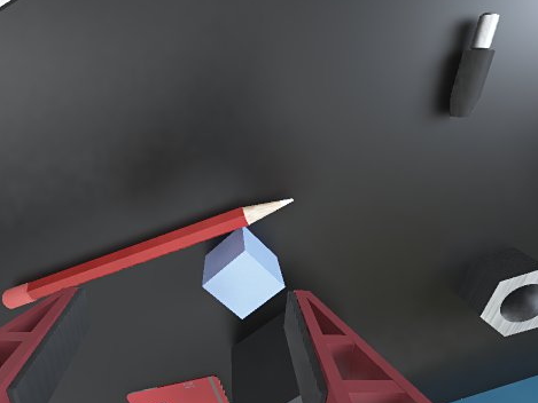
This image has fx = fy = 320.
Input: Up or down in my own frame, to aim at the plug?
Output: Up.
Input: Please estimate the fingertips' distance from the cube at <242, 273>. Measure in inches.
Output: 1.2 inches.
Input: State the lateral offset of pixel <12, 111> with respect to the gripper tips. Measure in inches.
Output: Left by 2.7 inches.
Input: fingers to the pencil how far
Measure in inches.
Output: 1.8 inches.
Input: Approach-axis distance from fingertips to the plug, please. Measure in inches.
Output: 1.4 inches.
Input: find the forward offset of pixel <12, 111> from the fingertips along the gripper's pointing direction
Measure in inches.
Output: 1.8 inches.
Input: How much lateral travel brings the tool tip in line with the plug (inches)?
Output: Right by 3.8 inches.
